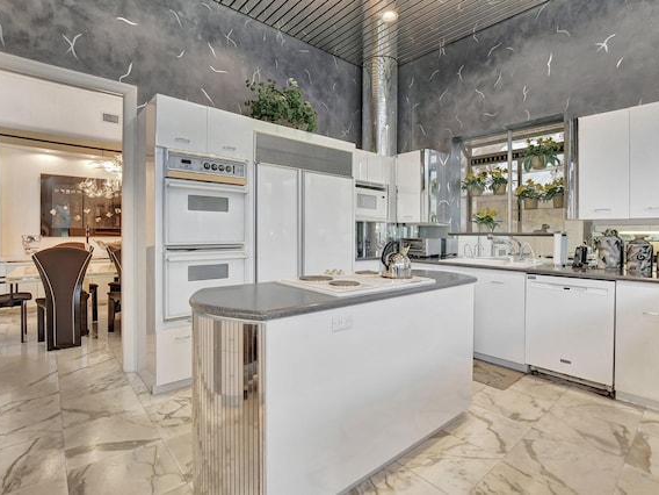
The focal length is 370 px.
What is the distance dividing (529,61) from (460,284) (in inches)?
116

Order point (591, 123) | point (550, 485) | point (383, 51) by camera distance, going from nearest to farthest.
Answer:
point (550, 485)
point (591, 123)
point (383, 51)

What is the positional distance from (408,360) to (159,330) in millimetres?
1850

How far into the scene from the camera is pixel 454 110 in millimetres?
4439

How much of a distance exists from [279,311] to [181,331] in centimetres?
177

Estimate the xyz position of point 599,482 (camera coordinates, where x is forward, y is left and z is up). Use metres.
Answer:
(1.80, -1.30, -1.13)

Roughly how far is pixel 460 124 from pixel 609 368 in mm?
2916

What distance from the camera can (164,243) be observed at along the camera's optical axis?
2.70m

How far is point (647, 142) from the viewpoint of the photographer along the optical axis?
2.81 meters

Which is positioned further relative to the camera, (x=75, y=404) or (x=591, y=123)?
(x=591, y=123)

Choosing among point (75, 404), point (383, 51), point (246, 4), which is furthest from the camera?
point (383, 51)

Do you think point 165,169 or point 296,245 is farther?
point 296,245

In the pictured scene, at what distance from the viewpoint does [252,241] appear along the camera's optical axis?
3.15m

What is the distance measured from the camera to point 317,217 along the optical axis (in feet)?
11.8

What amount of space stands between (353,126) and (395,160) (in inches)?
32.9

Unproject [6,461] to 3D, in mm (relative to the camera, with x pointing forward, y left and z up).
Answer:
(1931, 1692, -1120)

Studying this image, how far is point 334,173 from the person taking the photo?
12.4ft

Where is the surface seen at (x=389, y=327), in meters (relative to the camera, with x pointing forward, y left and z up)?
(1.81, -0.29, -0.39)

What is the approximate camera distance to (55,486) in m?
1.75

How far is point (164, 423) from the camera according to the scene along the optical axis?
233cm

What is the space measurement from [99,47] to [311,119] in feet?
6.02

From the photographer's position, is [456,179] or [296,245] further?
[456,179]

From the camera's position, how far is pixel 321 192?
3630mm
